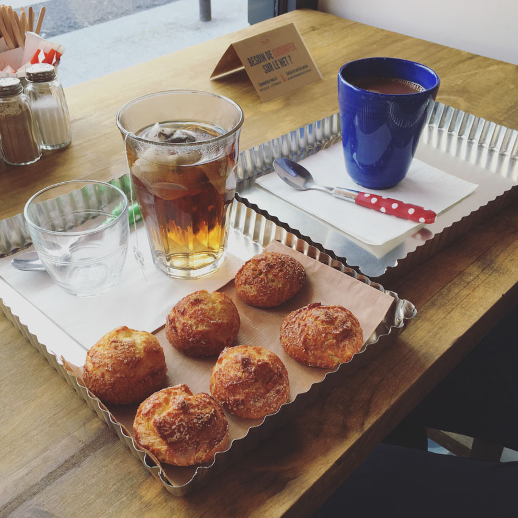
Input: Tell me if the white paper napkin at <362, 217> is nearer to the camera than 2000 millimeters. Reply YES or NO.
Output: YES
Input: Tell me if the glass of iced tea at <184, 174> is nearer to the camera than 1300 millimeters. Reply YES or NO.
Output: YES
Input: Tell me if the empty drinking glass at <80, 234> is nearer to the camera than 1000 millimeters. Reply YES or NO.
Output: YES
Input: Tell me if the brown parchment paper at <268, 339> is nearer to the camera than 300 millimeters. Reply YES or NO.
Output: NO
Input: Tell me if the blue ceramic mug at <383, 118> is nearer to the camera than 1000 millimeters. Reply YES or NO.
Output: YES
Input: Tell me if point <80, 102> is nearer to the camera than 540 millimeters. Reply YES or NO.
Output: NO
